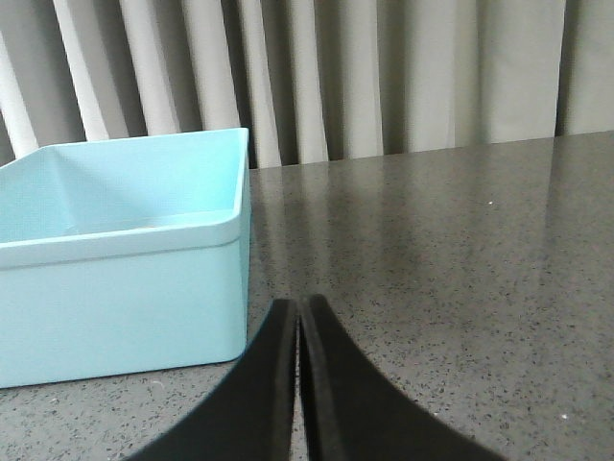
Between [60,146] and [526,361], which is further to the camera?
[60,146]

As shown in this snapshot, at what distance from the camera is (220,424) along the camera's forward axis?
0.065 m

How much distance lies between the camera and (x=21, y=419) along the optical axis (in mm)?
277

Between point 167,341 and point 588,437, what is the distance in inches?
9.30

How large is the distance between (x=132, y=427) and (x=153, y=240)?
104mm

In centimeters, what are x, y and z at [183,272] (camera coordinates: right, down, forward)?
(-7.2, 3.7, 27.5)

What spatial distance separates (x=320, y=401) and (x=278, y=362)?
0.012 m

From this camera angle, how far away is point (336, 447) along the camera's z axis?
0.061 metres

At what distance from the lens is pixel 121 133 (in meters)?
0.756

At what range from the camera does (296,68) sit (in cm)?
71.8

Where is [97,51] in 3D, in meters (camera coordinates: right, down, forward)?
(-0.311, -0.233, 0.702)

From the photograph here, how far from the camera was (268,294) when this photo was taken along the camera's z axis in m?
0.388

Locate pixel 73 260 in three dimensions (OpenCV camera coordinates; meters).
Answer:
(-0.131, 0.029, 0.266)

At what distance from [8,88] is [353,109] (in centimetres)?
51.7

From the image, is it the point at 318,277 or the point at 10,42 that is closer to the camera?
the point at 318,277

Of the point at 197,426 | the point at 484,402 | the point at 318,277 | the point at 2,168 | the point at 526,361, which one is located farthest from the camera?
the point at 2,168

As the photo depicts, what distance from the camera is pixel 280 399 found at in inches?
2.89

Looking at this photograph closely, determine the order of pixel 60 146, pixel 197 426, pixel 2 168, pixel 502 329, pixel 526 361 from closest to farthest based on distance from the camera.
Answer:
pixel 197 426, pixel 526 361, pixel 502 329, pixel 2 168, pixel 60 146

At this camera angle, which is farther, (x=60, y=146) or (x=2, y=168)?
(x=60, y=146)

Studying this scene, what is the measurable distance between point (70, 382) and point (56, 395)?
0.012m

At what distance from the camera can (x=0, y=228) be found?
0.434 m

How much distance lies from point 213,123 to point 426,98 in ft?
1.113

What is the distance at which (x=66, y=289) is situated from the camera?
0.273 m
